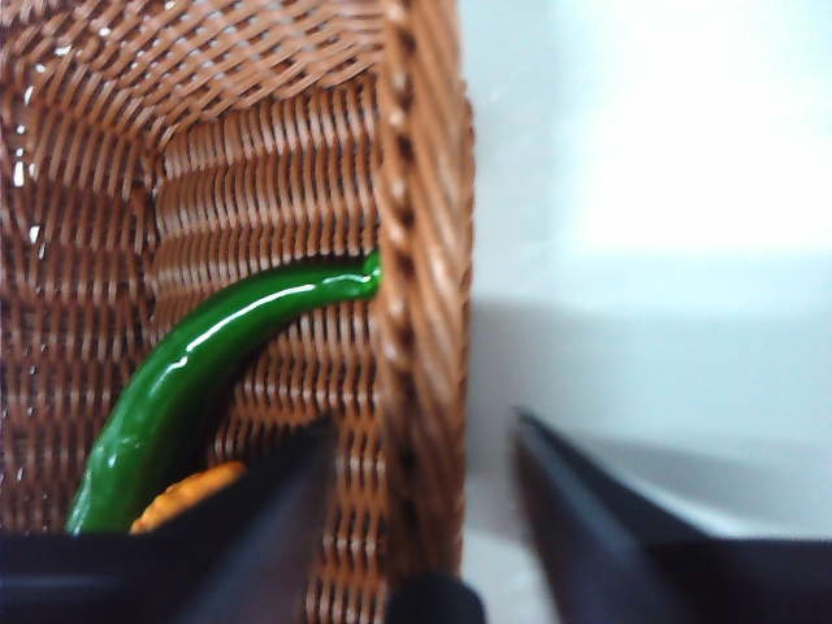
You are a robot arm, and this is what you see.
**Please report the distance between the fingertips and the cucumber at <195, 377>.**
85 millimeters

